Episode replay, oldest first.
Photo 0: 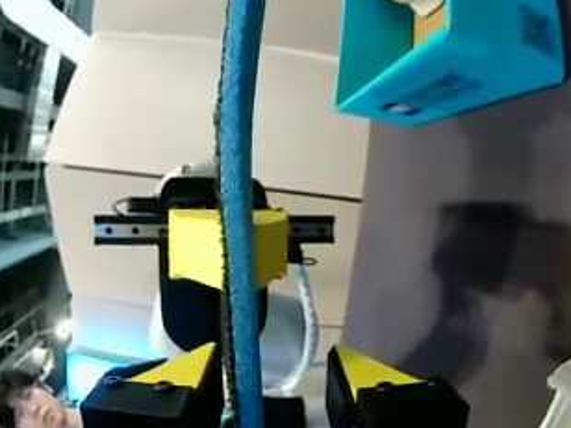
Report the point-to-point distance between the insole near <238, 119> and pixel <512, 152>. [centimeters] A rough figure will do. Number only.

39

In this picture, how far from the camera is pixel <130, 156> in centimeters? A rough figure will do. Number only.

150

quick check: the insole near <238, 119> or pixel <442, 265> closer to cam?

insole near <238, 119>

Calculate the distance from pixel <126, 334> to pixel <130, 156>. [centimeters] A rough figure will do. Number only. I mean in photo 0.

97

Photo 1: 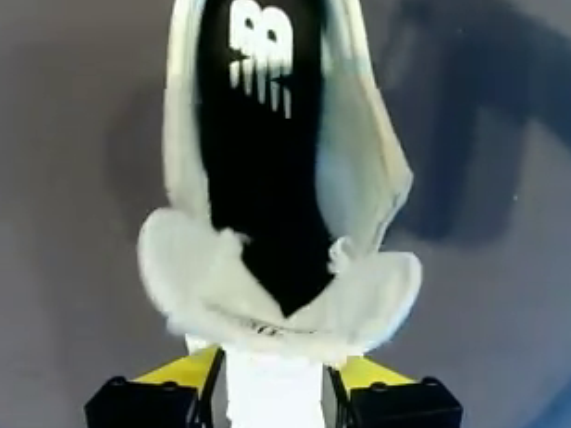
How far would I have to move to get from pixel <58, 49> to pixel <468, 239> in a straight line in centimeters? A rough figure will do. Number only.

30

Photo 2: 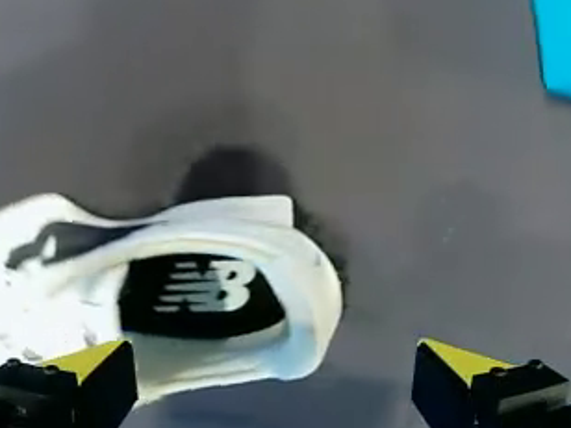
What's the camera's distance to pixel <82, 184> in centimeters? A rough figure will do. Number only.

23

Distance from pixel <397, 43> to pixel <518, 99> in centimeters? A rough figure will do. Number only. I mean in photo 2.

11

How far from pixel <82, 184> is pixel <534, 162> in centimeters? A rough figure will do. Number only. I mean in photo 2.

34

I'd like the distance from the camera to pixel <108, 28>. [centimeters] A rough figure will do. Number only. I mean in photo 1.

20

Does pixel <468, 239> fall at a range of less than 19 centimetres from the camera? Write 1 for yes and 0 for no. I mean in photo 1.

0

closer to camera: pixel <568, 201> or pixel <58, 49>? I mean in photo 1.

pixel <58, 49>

